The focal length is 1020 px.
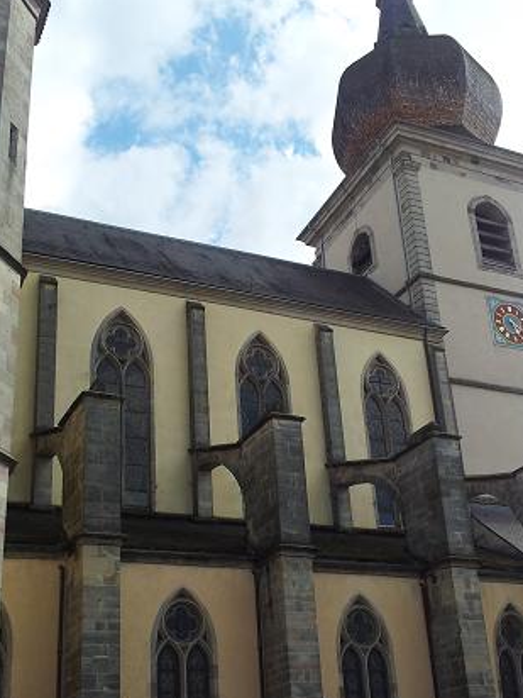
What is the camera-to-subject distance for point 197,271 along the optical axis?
26116 mm

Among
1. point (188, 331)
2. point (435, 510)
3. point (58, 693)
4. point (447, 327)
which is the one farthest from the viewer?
point (447, 327)

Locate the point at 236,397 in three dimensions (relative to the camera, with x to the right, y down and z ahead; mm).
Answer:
(-585, 1118, 23532)

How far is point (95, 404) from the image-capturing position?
17.1 m

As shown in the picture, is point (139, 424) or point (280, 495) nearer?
point (280, 495)

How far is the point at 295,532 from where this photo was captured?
17711 mm

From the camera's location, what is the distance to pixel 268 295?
25165 millimetres

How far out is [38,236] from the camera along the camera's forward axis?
24261 mm

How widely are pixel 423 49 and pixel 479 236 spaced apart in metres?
6.56

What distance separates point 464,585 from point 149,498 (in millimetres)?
6672

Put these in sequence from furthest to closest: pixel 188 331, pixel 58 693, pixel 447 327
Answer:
pixel 447 327, pixel 188 331, pixel 58 693

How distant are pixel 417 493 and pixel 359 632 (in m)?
3.27

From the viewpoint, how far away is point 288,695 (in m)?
16.4

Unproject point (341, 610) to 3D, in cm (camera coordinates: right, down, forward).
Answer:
(147, 482, 1862)

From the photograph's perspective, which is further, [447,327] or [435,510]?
[447,327]

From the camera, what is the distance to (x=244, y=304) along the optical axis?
24899mm

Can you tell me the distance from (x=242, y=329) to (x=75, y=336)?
4.39 m

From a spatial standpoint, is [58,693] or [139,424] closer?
[58,693]

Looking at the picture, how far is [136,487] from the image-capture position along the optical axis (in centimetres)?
2133

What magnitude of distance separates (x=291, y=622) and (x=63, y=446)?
512cm

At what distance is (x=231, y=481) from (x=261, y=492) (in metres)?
3.70

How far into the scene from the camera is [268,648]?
17.3 meters

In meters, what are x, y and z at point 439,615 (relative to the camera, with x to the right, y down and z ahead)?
(3.36, 5.03, 19.06)
